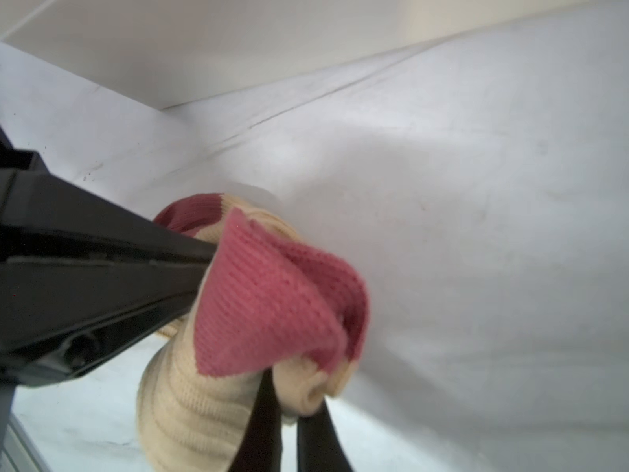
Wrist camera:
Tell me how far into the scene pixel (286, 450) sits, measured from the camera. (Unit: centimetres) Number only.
12.8
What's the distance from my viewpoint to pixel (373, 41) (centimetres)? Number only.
9.5
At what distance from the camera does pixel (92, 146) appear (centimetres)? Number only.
17.0
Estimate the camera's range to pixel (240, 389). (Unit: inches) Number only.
3.2
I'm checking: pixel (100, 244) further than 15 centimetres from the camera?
No
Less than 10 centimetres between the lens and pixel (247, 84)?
No
